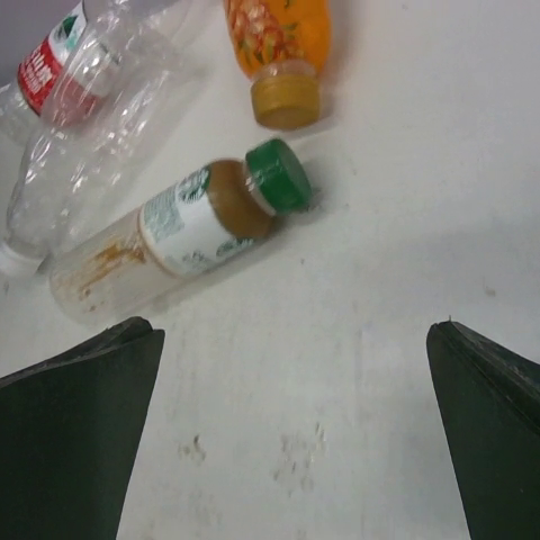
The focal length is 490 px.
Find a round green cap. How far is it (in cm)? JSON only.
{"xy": [277, 173], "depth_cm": 25.4}
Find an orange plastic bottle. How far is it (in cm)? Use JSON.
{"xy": [280, 28], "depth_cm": 26.9}
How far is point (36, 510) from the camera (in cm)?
8.1
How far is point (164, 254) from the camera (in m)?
0.275
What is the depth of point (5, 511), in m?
0.072
